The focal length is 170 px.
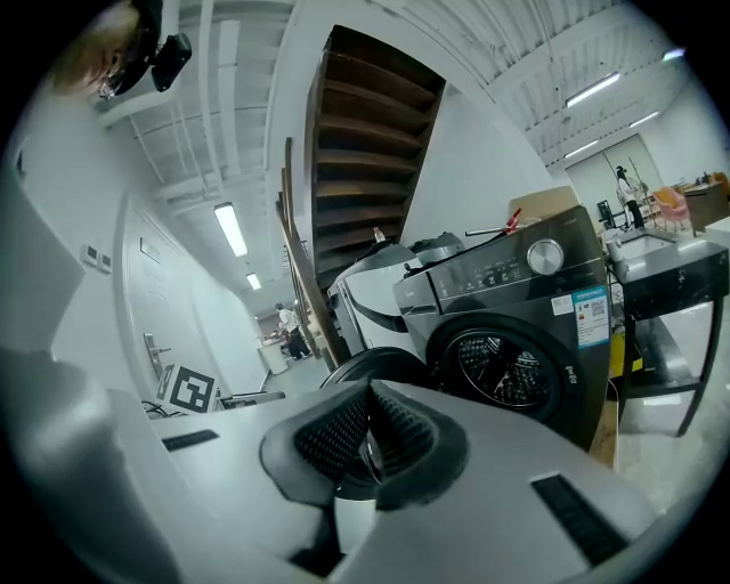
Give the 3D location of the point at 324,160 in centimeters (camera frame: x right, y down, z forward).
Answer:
(-34.2, -111.8, 122.1)

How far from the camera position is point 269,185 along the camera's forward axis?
5.700 feet

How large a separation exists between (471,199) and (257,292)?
4.695 meters

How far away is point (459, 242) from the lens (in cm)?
159.9

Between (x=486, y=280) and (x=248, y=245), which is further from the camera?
(x=248, y=245)

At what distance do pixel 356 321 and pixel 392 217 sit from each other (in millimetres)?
1582

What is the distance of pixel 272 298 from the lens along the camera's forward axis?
4.158 metres

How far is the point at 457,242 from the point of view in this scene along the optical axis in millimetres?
1588

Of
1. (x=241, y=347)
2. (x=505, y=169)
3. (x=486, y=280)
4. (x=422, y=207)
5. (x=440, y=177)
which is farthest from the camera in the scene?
(x=241, y=347)

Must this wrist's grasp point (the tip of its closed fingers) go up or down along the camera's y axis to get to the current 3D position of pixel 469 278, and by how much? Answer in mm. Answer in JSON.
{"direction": "up", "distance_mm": 89}

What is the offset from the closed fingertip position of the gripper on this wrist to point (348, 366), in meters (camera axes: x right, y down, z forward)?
(-0.041, 0.156, 0.361)

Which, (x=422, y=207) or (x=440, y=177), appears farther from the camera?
(x=422, y=207)

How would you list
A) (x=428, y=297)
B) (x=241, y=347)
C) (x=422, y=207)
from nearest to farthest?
(x=428, y=297), (x=422, y=207), (x=241, y=347)

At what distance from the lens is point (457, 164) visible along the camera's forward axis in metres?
1.501

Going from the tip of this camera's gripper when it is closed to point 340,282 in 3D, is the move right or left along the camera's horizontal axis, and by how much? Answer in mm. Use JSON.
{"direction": "left", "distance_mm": 168}

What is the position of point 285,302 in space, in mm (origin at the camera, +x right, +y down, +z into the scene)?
(-2094, 252, 4307)

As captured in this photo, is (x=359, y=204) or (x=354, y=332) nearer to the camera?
(x=354, y=332)

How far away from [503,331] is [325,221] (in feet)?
5.502

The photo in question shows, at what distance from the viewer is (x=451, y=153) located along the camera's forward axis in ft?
4.897

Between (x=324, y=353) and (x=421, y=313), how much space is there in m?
2.090

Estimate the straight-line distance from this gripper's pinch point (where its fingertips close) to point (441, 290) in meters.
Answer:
0.429

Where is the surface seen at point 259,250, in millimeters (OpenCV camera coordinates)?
(-2123, -863, 3102)

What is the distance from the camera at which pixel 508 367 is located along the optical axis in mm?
706

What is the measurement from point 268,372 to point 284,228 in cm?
317.4

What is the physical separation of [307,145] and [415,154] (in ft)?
4.393

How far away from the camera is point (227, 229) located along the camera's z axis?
1787 millimetres

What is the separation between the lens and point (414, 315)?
24.01 inches
